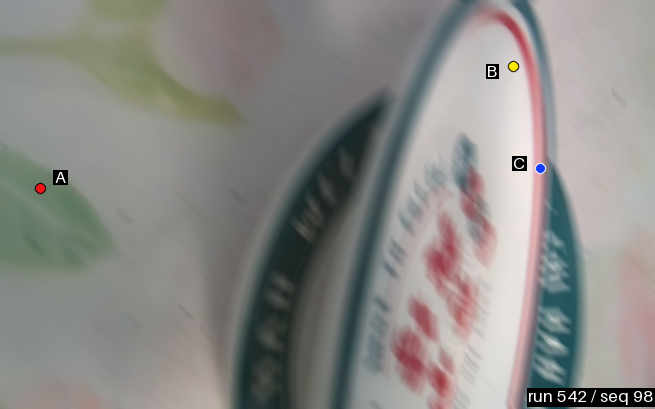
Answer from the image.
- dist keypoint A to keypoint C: 20 centimetres
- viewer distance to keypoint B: 15 centimetres
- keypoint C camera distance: 19 centimetres
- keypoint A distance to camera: 11 centimetres
